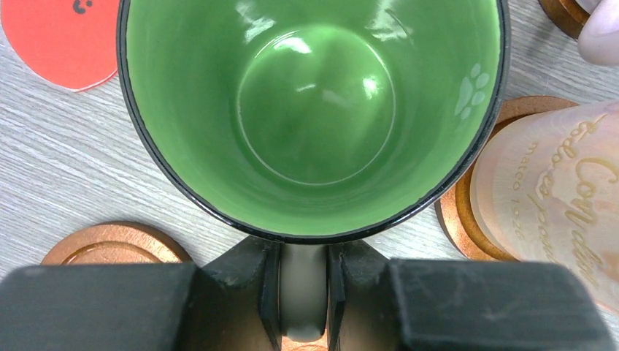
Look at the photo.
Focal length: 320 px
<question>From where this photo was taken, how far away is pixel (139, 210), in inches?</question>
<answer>8.0</answer>
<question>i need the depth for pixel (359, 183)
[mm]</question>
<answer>155</answer>
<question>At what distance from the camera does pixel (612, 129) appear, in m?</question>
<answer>0.104</answer>
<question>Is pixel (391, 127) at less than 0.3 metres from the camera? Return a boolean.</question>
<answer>True</answer>
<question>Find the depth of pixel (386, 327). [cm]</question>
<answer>3.0</answer>
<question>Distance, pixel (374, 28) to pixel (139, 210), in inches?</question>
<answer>6.9</answer>
